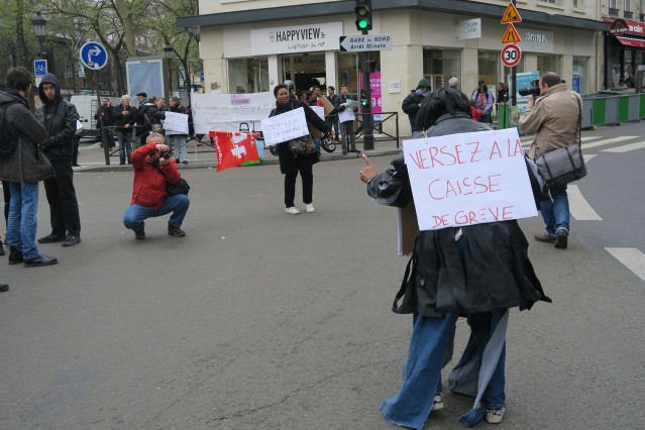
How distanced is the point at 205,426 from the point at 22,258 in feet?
15.6

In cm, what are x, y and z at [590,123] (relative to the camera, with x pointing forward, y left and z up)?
(2495, -955, 325)

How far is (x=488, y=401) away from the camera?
3531 mm

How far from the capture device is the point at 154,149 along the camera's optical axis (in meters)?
8.17

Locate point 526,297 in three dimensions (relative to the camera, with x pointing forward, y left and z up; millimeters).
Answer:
(3312, -963, -388)

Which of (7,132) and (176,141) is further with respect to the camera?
(176,141)

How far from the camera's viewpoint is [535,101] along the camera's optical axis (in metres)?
7.49

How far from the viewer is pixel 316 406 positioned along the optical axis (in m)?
3.78

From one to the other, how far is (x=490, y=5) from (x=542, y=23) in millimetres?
5359

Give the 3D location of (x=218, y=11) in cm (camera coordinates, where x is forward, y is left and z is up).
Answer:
(2614, 387, 758)

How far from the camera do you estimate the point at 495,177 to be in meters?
3.38

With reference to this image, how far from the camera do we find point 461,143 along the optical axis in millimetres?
3344

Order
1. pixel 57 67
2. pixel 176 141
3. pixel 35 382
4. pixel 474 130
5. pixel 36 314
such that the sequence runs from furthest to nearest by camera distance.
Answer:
1. pixel 57 67
2. pixel 176 141
3. pixel 36 314
4. pixel 35 382
5. pixel 474 130

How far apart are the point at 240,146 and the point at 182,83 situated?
59826 millimetres

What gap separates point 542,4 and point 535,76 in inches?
295

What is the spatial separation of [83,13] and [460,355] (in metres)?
38.4

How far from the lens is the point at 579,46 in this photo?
3428 centimetres

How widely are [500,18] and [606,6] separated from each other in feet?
44.5

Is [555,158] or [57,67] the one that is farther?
[57,67]

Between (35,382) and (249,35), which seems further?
(249,35)

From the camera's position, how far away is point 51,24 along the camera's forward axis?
37.8 metres

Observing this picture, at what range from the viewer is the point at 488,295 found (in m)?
3.24

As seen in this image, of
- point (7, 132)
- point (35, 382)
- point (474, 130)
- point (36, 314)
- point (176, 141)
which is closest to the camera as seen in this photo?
point (474, 130)
